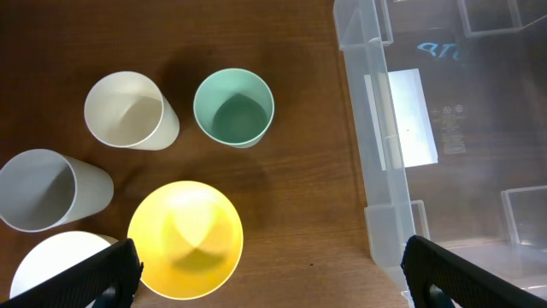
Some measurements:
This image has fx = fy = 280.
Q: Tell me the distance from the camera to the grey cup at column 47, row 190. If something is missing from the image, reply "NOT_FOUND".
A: 30.7 cm
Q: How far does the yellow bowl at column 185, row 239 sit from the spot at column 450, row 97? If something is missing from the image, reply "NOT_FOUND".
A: 37.6 cm
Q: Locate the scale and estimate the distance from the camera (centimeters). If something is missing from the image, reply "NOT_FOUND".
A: NOT_FOUND
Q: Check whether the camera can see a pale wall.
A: no
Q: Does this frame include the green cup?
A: yes
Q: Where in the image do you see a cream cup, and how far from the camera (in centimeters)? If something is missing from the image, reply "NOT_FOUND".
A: column 129, row 109, 32.5 cm
